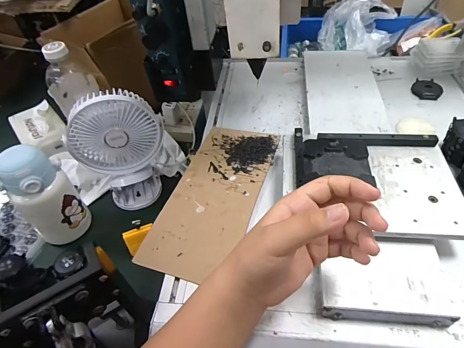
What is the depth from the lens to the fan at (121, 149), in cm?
54.6
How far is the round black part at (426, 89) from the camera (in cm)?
53.9
